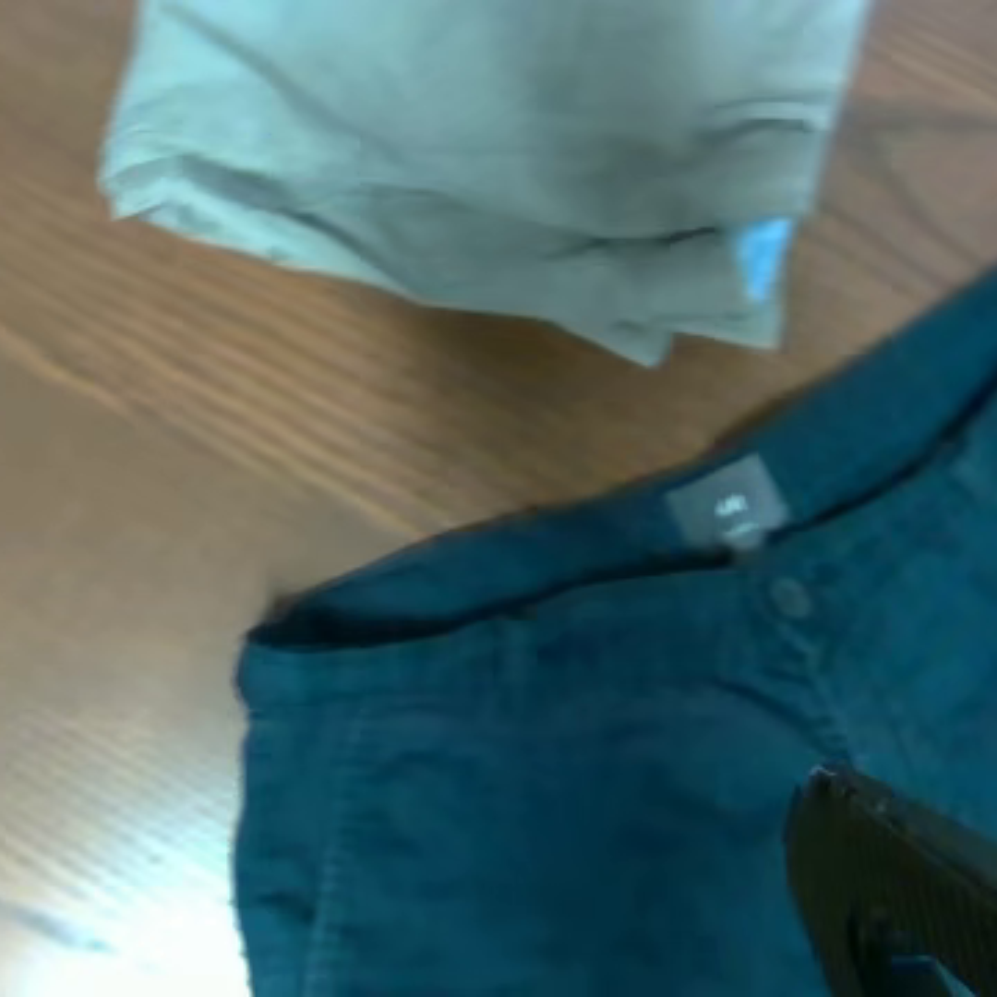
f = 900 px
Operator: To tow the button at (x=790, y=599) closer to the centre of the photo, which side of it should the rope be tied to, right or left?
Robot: left
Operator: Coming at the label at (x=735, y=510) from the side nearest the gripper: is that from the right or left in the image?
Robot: left
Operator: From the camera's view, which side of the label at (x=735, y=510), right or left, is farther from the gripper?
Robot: right
